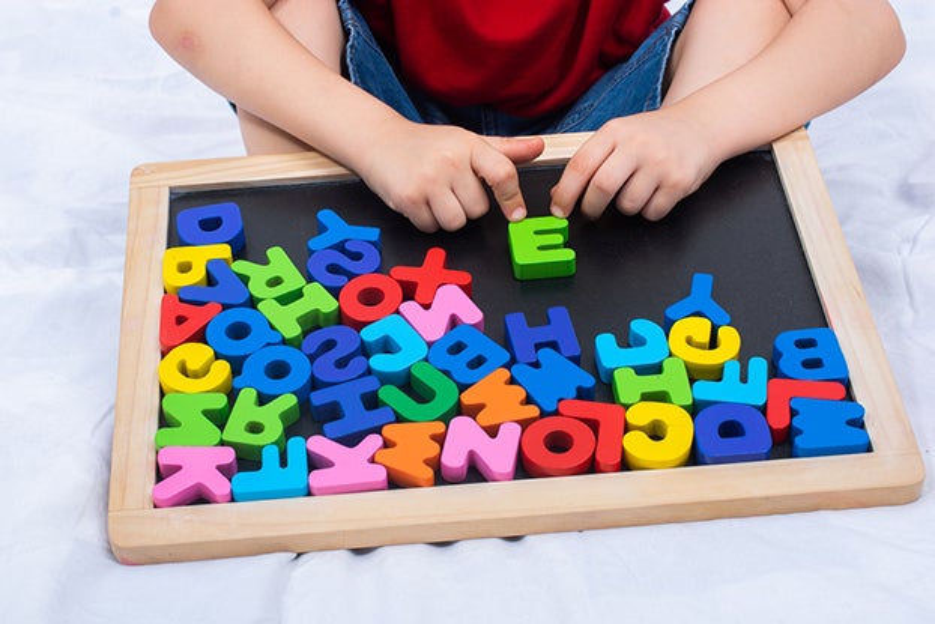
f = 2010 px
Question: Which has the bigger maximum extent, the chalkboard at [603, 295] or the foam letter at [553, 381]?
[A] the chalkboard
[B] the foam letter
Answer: A

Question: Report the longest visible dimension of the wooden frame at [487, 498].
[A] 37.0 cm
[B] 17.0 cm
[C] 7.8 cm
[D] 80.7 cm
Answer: A

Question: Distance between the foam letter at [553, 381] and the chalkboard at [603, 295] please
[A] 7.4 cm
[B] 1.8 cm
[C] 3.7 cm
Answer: A

